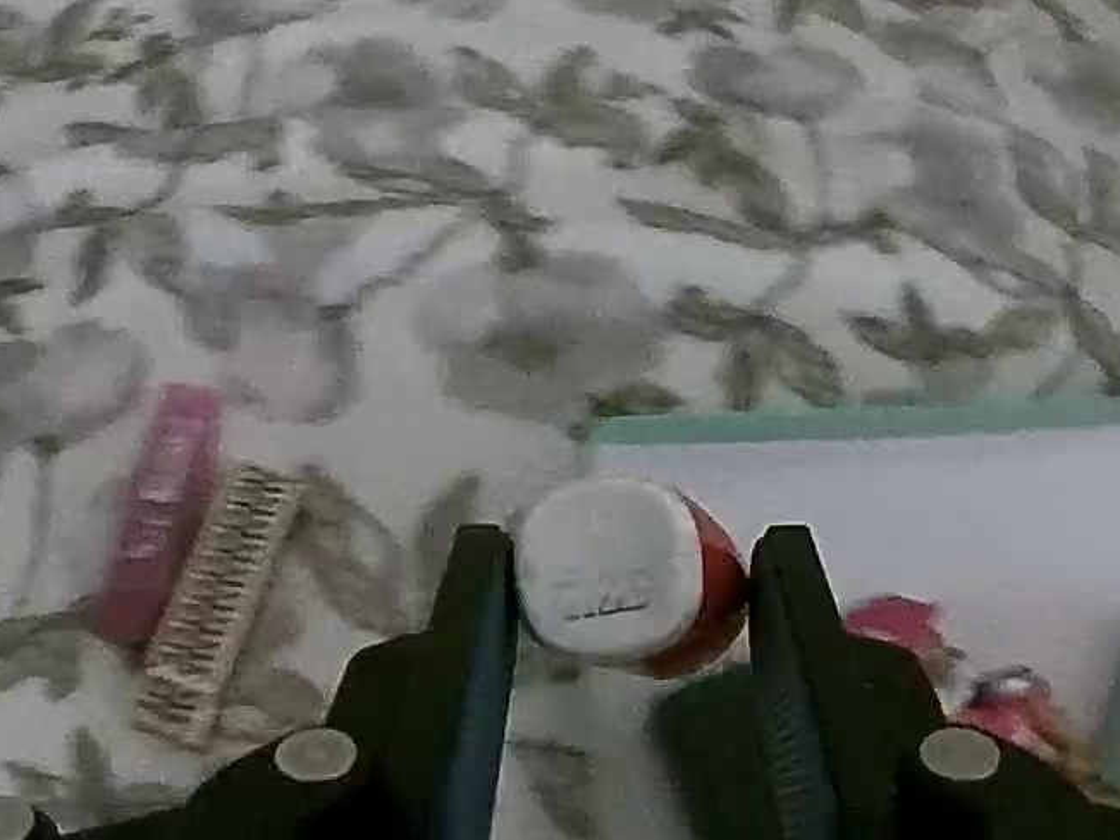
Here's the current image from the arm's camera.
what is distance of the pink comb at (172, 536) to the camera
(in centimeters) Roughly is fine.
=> ~27 cm.
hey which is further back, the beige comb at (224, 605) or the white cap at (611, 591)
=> The beige comb.
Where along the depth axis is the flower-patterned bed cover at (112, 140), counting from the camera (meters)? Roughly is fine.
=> ~0.35 m.
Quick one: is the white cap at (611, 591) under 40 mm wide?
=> Yep.
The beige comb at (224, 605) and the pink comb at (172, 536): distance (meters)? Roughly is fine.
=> ~0.03 m.
